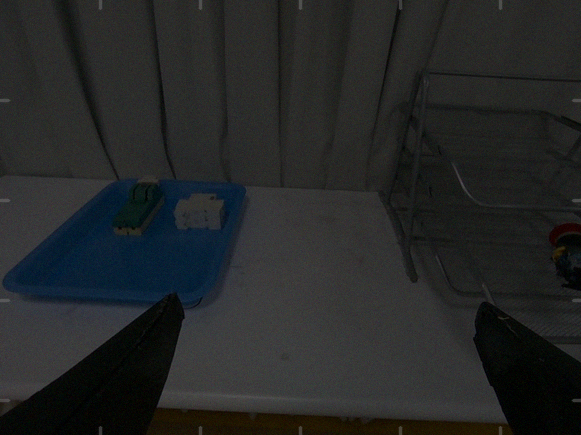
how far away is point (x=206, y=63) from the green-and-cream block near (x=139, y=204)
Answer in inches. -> Going straight from the green-and-cream block near (x=139, y=204) to point (x=206, y=63) covers 10.5 inches.
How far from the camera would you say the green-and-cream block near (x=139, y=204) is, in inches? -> Measured from the camera, the green-and-cream block near (x=139, y=204) is 24.6 inches away.
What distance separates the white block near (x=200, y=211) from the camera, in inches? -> The camera is separated from the white block near (x=200, y=211) by 23.2 inches.
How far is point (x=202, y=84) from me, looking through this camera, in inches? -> Point (x=202, y=84) is at a depth of 24.6 inches.
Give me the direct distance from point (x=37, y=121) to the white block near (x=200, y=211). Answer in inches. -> The distance of point (x=37, y=121) from the white block near (x=200, y=211) is about 15.6 inches.
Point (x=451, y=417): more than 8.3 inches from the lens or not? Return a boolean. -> True
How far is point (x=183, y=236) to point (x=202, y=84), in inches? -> The distance of point (x=183, y=236) from point (x=202, y=84) is about 10.5 inches.
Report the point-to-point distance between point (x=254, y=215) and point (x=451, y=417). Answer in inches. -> The distance from point (x=254, y=215) to point (x=451, y=417) is 17.0 inches.
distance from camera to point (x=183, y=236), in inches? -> The camera's distance to point (x=183, y=236) comes out to 23.2 inches.
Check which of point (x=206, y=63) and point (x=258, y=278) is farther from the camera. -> For point (x=206, y=63) versus point (x=258, y=278), the deeper object is point (x=206, y=63).
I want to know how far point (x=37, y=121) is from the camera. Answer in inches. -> The camera sees point (x=37, y=121) at a depth of 27.1 inches.
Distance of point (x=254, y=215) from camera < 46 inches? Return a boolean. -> True
